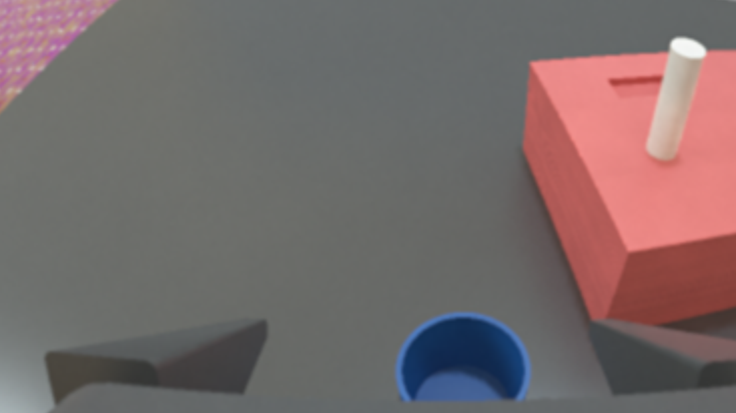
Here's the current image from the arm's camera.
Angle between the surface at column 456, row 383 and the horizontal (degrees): 0°
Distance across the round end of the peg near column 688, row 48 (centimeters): 1.8cm
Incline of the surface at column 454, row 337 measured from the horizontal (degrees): 87°
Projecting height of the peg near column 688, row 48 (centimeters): 7.0cm
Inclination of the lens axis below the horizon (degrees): 45°
